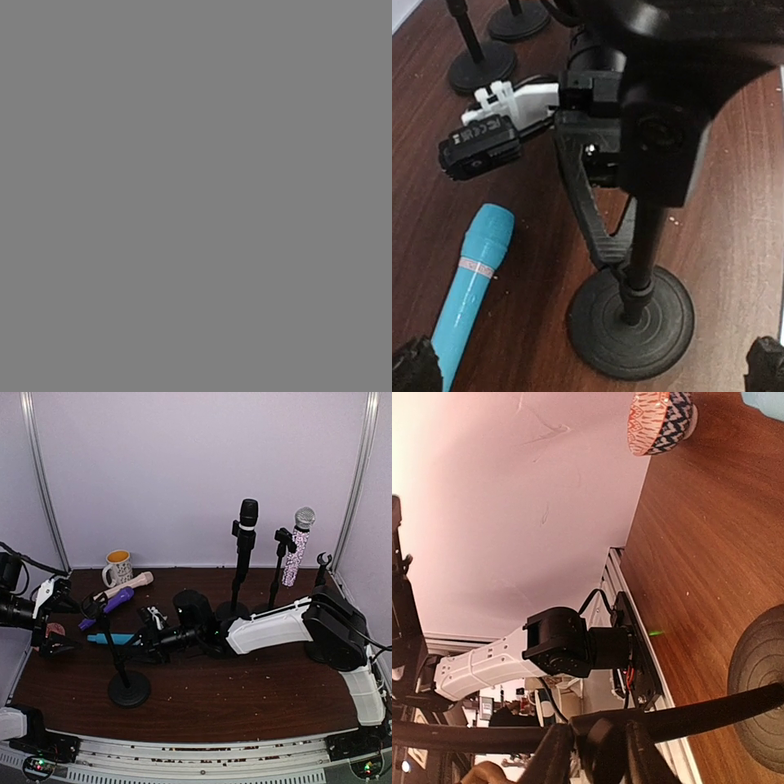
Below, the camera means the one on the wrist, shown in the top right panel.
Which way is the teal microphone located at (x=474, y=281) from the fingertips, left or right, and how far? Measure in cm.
Just about 11.1 cm to the left.

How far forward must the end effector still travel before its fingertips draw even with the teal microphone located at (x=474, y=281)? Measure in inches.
About 7.6 in.

